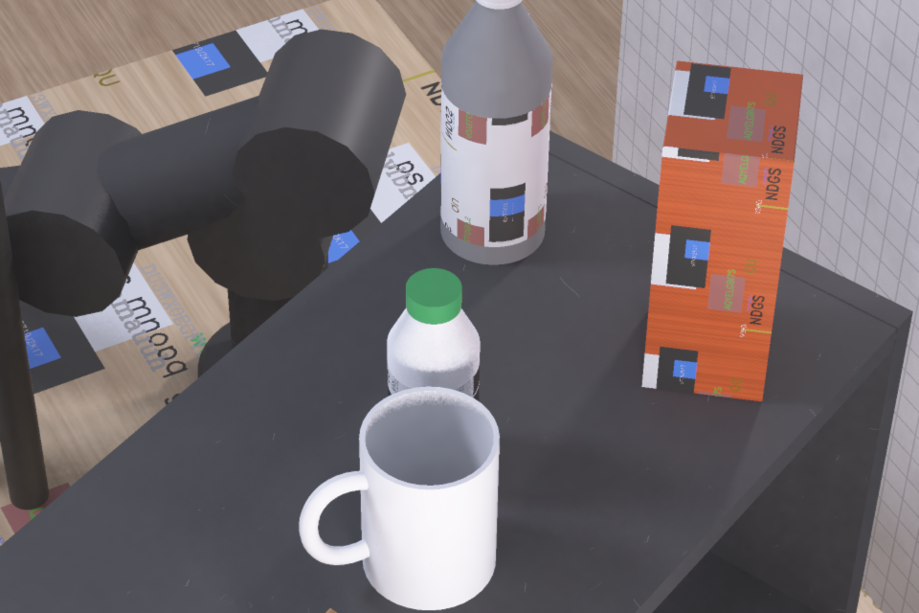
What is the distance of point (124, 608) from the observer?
4.502 ft

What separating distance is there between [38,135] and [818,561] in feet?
1.990

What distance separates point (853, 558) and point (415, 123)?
2.059 feet

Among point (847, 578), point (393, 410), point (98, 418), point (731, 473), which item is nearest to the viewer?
point (393, 410)

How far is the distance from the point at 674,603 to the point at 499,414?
12.86 inches

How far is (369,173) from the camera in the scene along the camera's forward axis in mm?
1666

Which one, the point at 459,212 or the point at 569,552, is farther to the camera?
the point at 459,212

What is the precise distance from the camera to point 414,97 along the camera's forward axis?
2.157m

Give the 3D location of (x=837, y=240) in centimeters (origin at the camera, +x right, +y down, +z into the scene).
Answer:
(33.1, -5.8, 223.0)

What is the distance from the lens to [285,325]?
1.528m

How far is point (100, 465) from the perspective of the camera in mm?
1446

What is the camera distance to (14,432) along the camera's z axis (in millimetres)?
1766

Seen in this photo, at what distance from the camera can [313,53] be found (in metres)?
1.704

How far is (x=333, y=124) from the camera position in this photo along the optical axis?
1.658 m

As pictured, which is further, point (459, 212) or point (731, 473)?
point (459, 212)

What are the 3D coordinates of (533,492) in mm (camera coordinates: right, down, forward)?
(42, 105, 1434)

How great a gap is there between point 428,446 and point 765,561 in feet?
1.431

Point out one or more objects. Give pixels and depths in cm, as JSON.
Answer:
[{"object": "box", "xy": [720, 228], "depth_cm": 139.7}]
